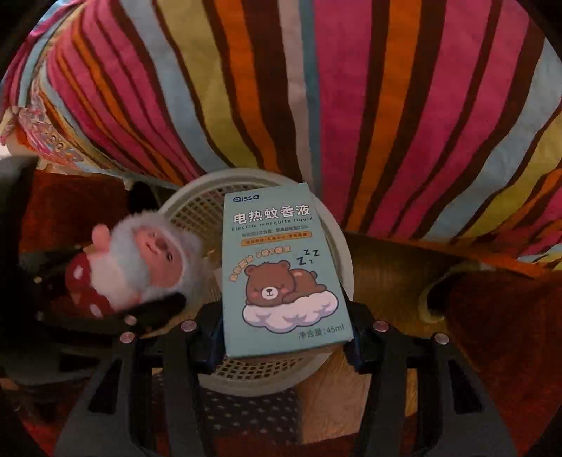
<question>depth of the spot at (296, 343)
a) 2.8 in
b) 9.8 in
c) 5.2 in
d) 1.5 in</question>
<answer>a) 2.8 in</answer>
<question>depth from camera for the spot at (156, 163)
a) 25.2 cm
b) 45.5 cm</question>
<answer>a) 25.2 cm</answer>
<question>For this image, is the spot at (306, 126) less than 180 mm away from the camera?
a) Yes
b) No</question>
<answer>a) Yes</answer>
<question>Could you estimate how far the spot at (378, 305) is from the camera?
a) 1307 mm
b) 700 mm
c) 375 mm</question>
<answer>c) 375 mm</answer>
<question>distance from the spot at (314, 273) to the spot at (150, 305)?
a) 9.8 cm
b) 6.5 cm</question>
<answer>a) 9.8 cm</answer>
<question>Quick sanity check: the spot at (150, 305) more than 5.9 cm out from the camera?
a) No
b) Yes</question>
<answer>b) Yes</answer>
